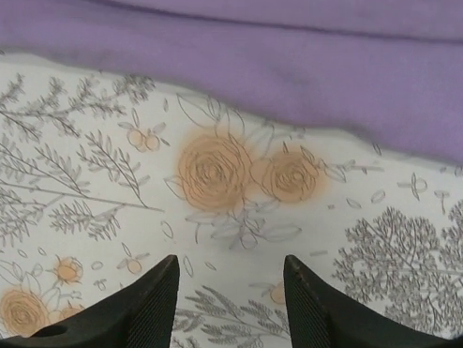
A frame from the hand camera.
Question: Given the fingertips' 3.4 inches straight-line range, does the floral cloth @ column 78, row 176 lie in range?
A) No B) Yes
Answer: A

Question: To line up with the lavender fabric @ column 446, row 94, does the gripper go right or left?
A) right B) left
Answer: A

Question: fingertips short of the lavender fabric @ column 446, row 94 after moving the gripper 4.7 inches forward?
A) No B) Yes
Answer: A

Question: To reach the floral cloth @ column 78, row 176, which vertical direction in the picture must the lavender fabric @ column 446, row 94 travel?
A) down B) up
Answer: A

